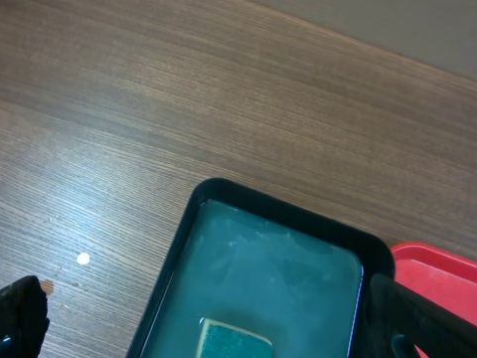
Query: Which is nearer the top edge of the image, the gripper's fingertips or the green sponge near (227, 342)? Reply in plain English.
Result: The gripper's fingertips are closer to the top edge than the green sponge near (227, 342).
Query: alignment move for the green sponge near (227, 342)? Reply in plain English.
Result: The move is 17 millimeters right and 152 millimeters down.
